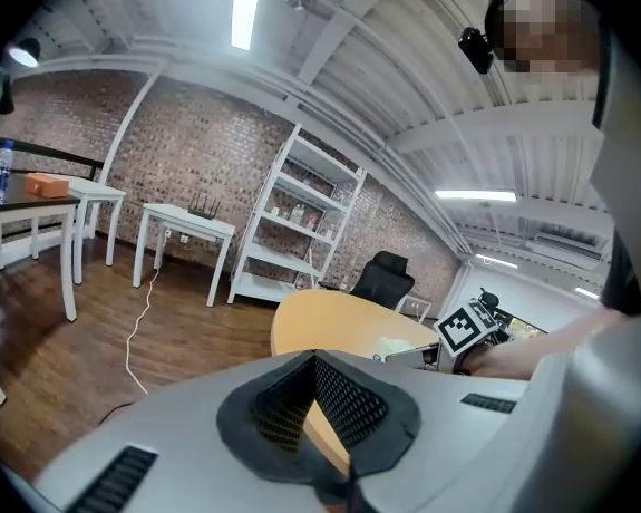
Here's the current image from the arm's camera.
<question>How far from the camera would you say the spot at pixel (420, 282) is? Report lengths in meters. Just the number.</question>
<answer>3.789</answer>
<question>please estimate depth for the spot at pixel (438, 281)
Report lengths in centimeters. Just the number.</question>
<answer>421.2</answer>
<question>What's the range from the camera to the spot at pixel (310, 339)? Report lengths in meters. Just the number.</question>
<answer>0.395</answer>
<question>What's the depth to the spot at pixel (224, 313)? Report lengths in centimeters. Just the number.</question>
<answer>129.8</answer>
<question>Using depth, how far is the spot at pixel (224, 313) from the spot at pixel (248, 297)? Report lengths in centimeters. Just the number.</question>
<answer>44.5</answer>
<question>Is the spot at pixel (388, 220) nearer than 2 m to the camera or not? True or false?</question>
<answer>False</answer>
